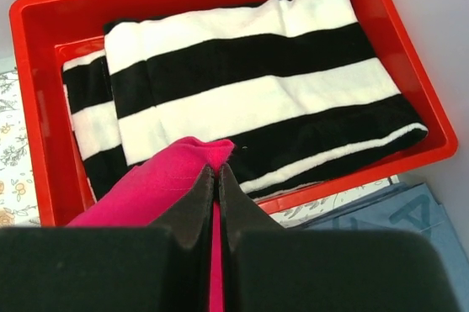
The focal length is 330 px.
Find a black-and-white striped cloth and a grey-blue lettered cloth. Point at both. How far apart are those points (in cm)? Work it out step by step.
Black-and-white striped cloth: at (282, 76), depth ≈ 40.2 cm
Grey-blue lettered cloth: at (398, 207), depth ≈ 40.0 cm
Difference in the image plane ≈ 21.3 cm
Depth difference = 40.2 − 40.0 = 0.2 cm
Straight-line distance = √(difference in the image plane² + depth difference²) = √(21.3² + 0.2²) = 21.3 cm
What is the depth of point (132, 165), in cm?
35.2
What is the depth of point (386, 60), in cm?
42.1
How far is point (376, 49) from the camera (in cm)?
43.0
